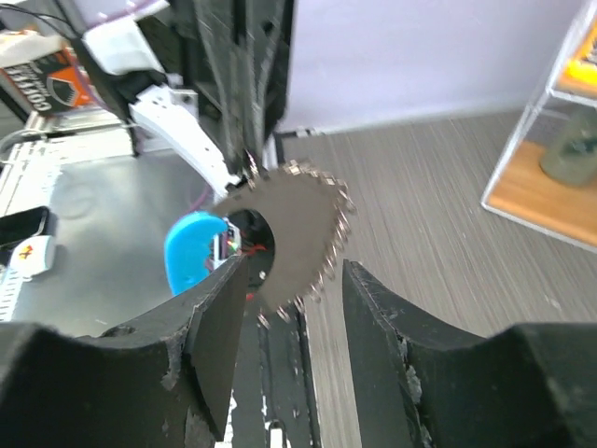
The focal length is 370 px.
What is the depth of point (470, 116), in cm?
77.6
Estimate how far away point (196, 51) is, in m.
0.22
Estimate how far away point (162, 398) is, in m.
0.06
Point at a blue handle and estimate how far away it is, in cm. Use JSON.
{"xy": [189, 237], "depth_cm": 20.4}
